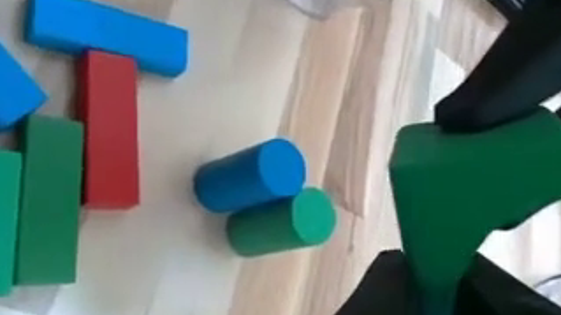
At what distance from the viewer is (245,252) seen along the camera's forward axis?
1.067ft

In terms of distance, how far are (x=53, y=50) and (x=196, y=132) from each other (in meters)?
0.081

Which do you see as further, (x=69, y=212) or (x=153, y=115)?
(x=153, y=115)

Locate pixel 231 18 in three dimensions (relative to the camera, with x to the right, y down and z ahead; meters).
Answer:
(-0.028, -0.085, 0.365)

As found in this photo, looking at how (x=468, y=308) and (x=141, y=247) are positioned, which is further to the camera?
(x=141, y=247)

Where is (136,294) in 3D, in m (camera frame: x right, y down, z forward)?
(-0.069, 0.068, 0.293)

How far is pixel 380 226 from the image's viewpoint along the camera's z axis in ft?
1.326

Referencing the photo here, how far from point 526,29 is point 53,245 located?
22.2cm

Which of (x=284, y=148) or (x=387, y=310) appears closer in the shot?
(x=387, y=310)

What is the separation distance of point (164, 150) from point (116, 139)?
0.112ft

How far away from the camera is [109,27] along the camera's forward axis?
0.301 metres

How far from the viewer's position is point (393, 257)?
3.89 inches

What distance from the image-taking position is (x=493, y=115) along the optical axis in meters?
0.097

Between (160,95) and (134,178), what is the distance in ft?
0.184

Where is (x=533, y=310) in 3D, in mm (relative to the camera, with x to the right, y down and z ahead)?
(34, 21, 72)

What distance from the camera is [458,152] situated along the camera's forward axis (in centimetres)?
9.3

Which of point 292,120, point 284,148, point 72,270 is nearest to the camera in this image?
point 72,270

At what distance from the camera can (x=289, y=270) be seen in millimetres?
349

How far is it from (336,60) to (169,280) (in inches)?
7.76

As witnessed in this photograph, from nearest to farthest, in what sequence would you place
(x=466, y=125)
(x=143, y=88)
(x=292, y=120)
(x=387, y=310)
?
(x=387, y=310) < (x=466, y=125) < (x=143, y=88) < (x=292, y=120)

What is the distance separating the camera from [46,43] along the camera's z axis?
11.28 inches

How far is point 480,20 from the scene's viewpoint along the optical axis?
1.813 ft

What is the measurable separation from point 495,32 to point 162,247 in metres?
0.421
